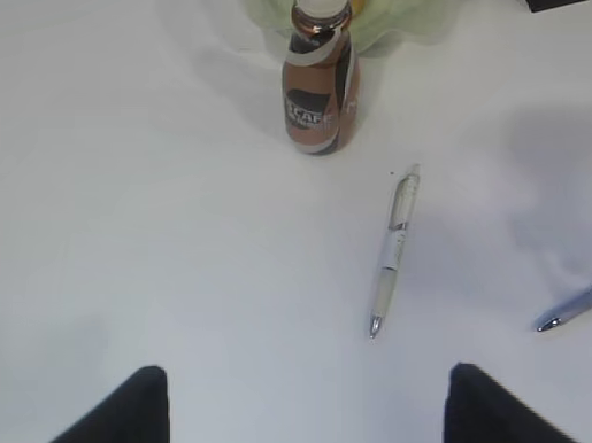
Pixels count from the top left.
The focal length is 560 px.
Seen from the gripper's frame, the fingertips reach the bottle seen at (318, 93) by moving 1.1 cm to the right, 3.8 cm up and 30.2 cm forward.
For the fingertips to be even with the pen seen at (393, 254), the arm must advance 30.0 cm.
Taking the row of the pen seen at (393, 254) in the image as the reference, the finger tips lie below it.
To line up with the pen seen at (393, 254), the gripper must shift right.
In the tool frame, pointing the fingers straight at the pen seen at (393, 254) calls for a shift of 7.0 cm to the right and 7.9 cm down.
